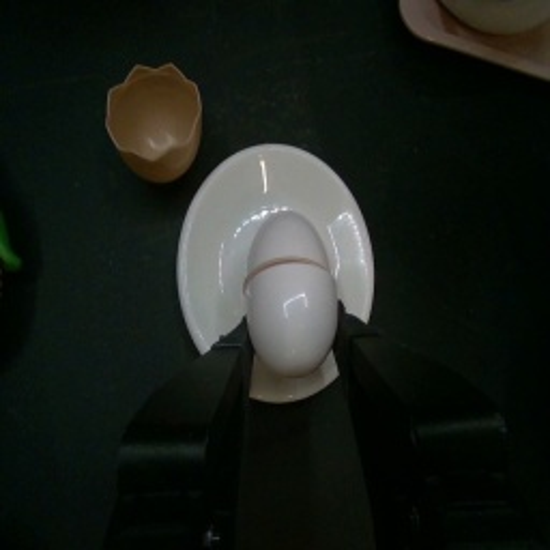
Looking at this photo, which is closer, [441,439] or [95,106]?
[441,439]

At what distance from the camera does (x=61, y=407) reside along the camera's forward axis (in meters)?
0.16

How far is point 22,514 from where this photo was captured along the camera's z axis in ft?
0.49

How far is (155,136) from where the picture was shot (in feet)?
0.59

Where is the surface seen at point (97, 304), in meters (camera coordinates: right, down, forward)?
(-0.090, 0.010, 0.169)

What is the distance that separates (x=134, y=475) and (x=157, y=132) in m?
0.14

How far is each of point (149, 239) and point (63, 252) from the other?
0.04 m

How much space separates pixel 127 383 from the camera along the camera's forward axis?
0.16 metres

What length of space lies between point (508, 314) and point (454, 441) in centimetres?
15.6

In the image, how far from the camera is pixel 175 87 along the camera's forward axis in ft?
0.56

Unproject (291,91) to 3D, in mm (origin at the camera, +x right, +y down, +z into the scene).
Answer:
(9, -84, 201)

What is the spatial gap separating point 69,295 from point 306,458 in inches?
5.25

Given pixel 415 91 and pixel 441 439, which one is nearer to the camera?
pixel 441 439

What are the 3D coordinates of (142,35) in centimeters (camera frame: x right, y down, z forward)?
(-7.8, -10.7, 19.6)

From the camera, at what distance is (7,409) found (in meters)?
0.16

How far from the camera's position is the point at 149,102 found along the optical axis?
0.17m

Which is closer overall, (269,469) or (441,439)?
(441,439)

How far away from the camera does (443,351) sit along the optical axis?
18.5 cm

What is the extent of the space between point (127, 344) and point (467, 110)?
228 mm

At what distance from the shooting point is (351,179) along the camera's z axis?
7.72 inches

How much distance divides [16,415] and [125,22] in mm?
170
